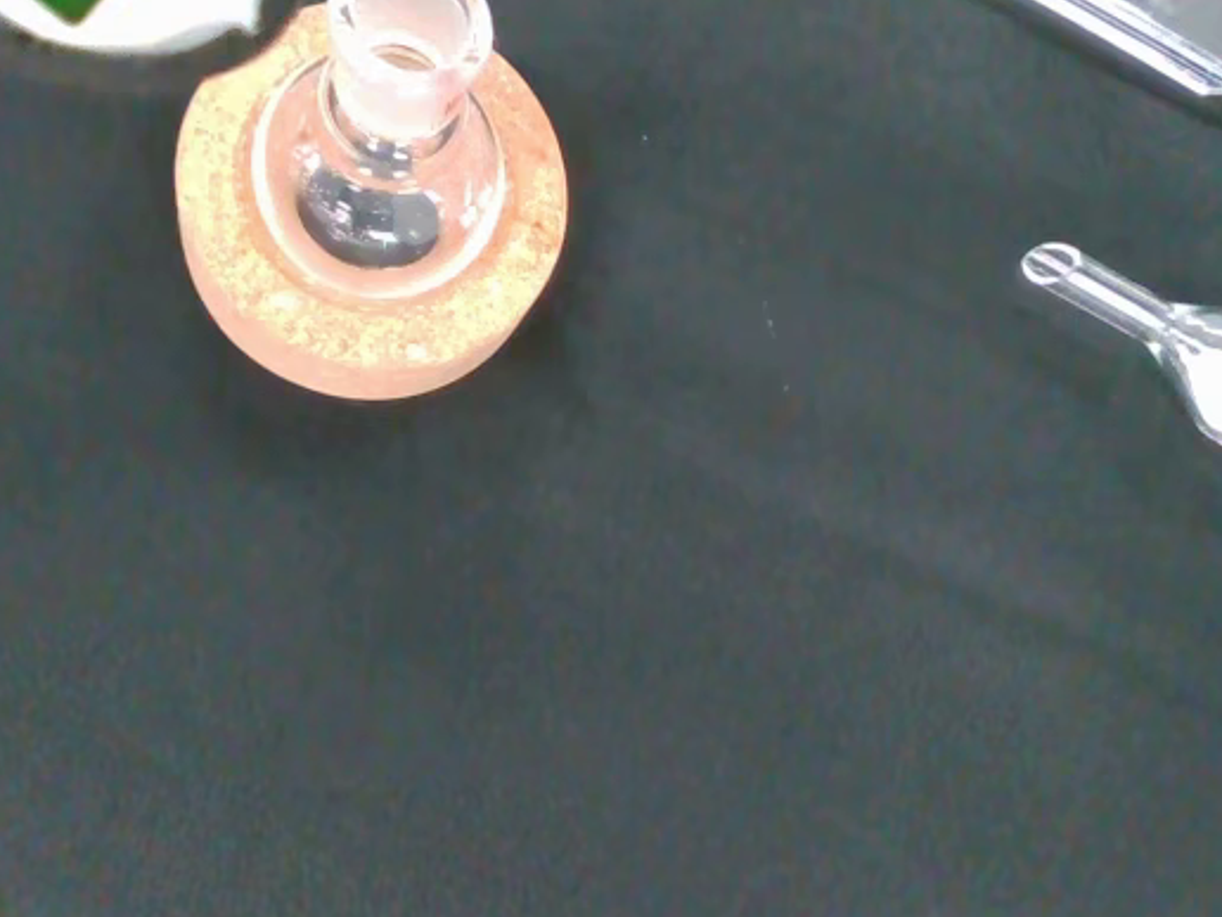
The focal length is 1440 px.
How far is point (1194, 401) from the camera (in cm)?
36.2
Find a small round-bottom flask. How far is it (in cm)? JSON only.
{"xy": [375, 178], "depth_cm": 27.8}
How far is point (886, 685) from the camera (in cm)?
33.1
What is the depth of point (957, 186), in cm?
36.3
